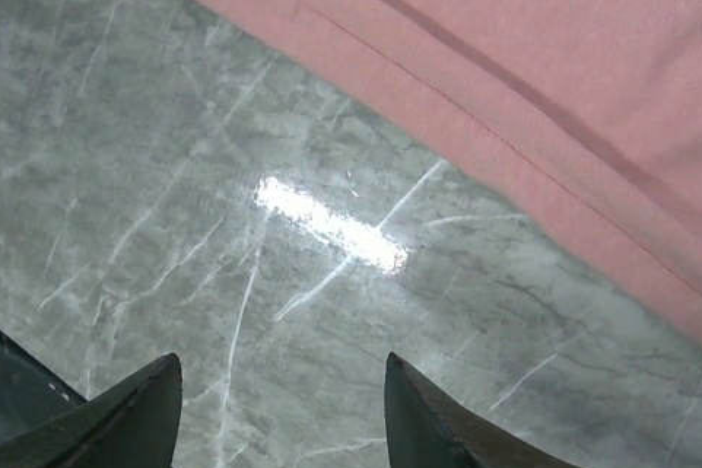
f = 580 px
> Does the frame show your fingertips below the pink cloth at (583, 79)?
yes
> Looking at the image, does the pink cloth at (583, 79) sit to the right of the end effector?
yes
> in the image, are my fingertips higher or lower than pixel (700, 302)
lower
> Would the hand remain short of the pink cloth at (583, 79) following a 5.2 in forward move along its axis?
no
